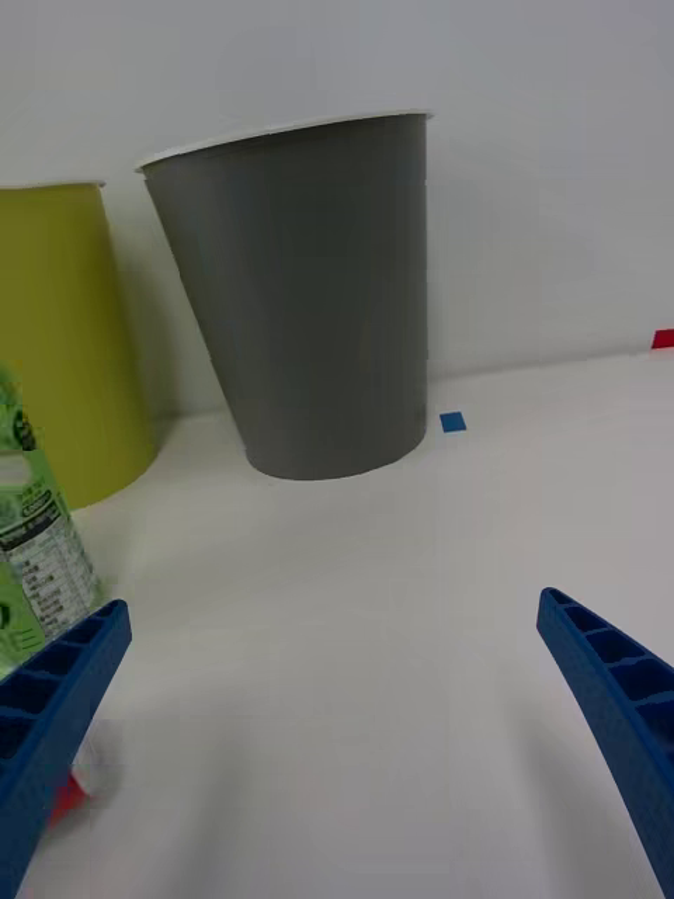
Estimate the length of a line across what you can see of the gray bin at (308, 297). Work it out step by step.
Actual size ≈ 22.5 cm
Edge pixels: (281, 128), (341, 477)
Size in the image = √((341 − 281)² + (477 − 128)²) = 354 px
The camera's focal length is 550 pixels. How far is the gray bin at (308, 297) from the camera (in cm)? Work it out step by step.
Depth = focal length × actual size / size in the image = 550 × 22.5 / 354 = 35.0 cm
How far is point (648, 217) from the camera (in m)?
0.484
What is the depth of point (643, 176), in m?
0.468
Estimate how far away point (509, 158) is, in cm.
45.8
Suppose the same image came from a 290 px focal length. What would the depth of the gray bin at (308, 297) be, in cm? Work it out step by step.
Depth = focal length × actual size / size in the image = 290 × 22.5 / 354 = 18.4 cm
